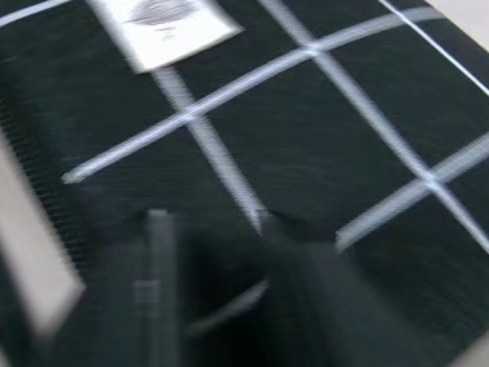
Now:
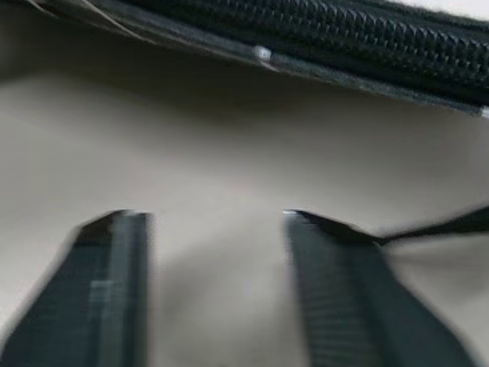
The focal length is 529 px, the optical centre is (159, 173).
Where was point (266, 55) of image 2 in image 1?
moved
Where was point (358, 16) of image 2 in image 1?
moved
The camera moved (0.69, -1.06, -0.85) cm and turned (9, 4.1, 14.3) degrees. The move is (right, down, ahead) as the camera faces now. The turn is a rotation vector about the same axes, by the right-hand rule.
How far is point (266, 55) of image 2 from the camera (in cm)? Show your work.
In image 1: it moved, so can't triangulate
Depth by eye ≈ 10.2 cm
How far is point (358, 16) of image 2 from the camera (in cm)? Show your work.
In image 1: it moved, so can't triangulate
Depth by eye ≈ 9.4 cm
